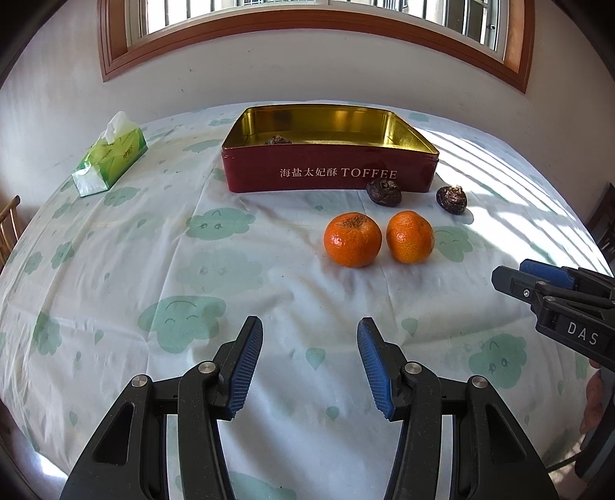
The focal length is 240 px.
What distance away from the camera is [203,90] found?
0.54m

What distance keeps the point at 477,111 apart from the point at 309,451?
97.1 centimetres

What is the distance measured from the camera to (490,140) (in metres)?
0.46

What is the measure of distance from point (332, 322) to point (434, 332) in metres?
0.07

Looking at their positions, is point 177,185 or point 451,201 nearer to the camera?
point 451,201

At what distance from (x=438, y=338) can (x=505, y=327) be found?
0.07 meters

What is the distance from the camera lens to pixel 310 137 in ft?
1.08

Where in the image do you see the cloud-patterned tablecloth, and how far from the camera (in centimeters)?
[215, 269], 17.0 centimeters

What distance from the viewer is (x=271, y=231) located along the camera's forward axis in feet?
0.65

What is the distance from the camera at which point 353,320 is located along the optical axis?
0.481 feet

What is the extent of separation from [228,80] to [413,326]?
0.76 meters

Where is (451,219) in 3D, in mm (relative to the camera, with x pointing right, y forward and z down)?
(152, 216, -43)

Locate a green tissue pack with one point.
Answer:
[109,155]

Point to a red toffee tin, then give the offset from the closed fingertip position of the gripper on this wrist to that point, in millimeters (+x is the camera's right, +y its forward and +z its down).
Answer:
[330,177], offset (22, 98, -118)

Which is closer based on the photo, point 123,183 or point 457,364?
point 457,364

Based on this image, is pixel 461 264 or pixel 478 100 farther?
pixel 478 100

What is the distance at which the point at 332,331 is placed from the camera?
0.14 m

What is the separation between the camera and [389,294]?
0.16 meters

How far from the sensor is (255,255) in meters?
0.18

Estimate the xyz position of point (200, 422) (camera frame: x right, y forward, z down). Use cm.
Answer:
(-3.0, 4.9, 4.5)
